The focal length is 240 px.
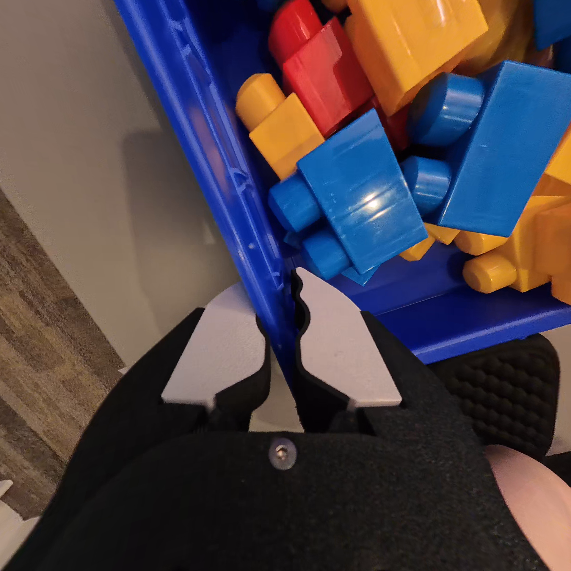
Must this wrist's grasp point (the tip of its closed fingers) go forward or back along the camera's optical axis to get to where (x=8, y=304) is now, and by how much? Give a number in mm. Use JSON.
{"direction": "forward", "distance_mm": 844}

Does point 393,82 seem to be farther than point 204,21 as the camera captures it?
No

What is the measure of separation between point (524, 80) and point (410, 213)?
0.060 m

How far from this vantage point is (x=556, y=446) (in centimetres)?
27.0

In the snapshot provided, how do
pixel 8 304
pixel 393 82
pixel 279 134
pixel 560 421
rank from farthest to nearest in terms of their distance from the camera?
pixel 8 304 → pixel 560 421 → pixel 279 134 → pixel 393 82

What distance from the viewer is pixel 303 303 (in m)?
0.099

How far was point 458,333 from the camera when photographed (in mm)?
159

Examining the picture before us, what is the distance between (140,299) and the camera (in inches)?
7.81

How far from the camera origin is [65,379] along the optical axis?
112.8cm

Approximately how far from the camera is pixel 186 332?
0.274ft

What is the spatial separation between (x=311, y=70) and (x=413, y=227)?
85 millimetres

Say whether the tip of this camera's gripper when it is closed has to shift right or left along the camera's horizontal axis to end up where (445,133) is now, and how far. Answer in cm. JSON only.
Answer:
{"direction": "right", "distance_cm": 7.1}

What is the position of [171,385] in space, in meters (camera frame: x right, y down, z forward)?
(-0.032, 0.028, 0.066)

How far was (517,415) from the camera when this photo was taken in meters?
0.227

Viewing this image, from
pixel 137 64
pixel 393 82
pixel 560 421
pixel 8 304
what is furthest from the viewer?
pixel 8 304

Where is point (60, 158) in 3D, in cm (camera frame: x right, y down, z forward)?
(-15.1, -8.6, 16.1)

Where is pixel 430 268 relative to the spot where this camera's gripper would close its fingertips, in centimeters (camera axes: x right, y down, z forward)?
(11.3, -0.5, 4.0)

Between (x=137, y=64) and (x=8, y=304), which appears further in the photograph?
(x=8, y=304)

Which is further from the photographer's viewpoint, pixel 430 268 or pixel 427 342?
pixel 430 268

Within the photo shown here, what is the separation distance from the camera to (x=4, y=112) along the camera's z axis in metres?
0.151

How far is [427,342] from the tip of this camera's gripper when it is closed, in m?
0.109

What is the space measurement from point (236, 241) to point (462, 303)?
17.8 centimetres

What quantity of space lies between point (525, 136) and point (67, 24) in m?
0.244

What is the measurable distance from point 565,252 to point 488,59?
110 mm

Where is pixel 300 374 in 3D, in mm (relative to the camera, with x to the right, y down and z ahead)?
(4, 26, 71)

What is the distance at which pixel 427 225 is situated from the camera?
14.0 cm

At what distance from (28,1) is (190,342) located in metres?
0.216
